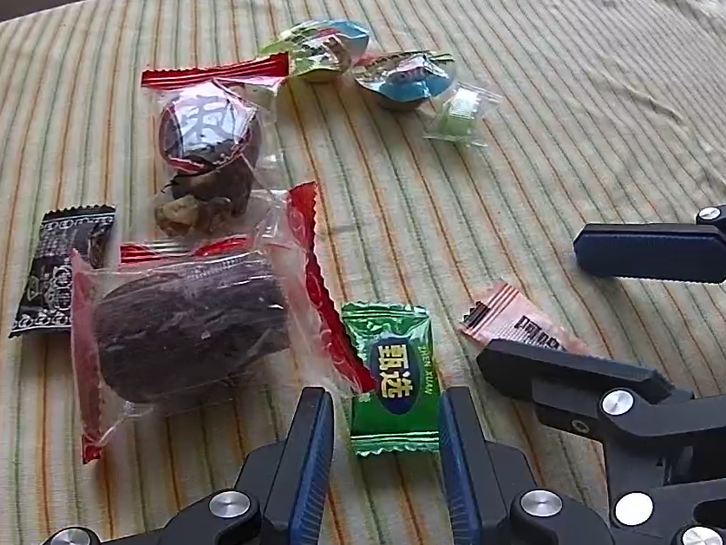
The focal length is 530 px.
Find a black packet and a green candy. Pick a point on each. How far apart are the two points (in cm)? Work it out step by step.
Black packet: pixel (83, 226), depth ~ 15.0 cm
Green candy: pixel (391, 418), depth ~ 12.8 cm
Gap across the image ~ 11.0 cm
Depth gap = 15.0 - 12.8 = 2.2 cm
Straight-line distance = sqrt(gap across the image**2 + depth gap**2) = sqrt(11.0**2 + 2.2**2) = 11.2 cm
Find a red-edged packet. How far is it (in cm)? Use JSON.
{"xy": [170, 332], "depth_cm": 11.1}
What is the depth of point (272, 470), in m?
0.09
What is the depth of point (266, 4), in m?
0.24
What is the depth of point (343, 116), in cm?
20.2
